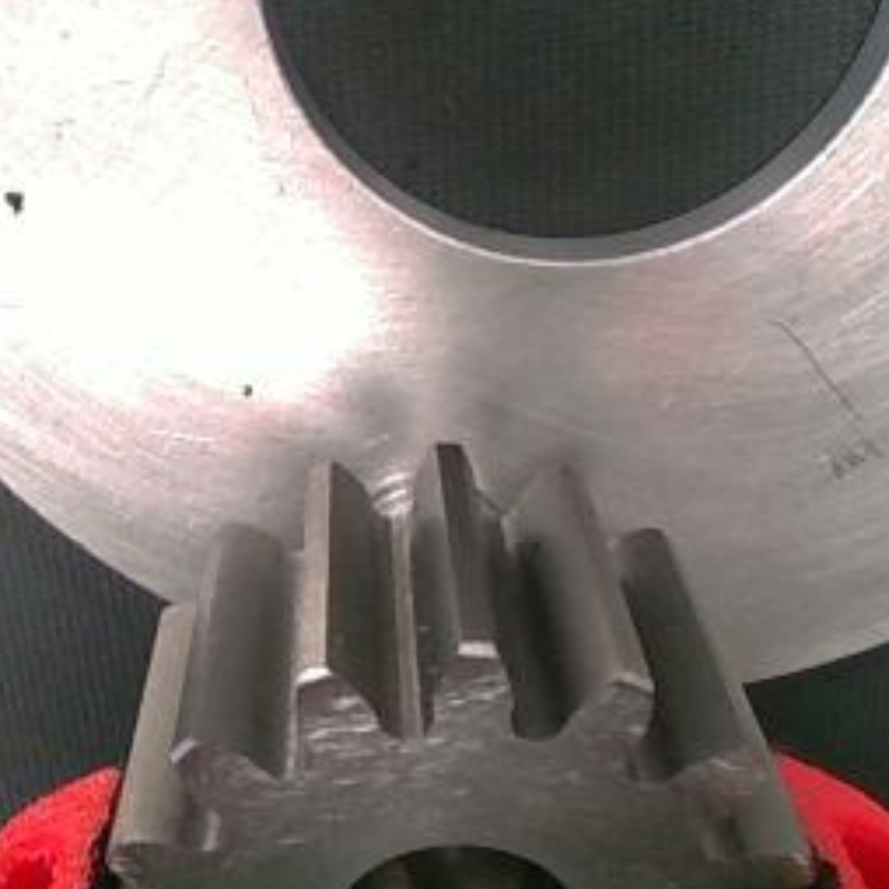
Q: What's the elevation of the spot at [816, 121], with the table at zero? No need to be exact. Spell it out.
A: zero inches
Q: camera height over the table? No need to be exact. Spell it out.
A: five inches
